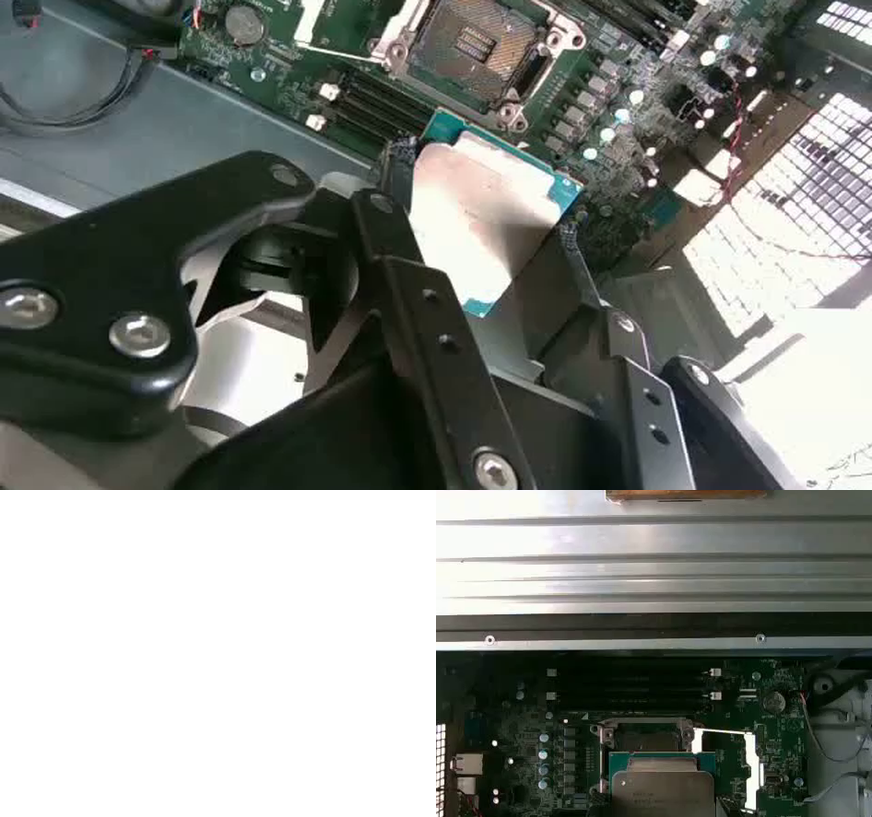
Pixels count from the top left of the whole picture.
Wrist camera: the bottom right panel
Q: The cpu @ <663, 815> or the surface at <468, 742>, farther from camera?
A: the surface at <468, 742>
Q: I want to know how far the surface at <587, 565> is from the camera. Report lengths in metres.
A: 0.362 metres
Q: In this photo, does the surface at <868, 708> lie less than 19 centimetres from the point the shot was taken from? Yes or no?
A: no
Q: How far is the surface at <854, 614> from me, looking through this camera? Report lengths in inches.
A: 7.4 inches
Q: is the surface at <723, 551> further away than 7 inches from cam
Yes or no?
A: yes
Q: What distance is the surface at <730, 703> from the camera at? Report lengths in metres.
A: 0.331 metres
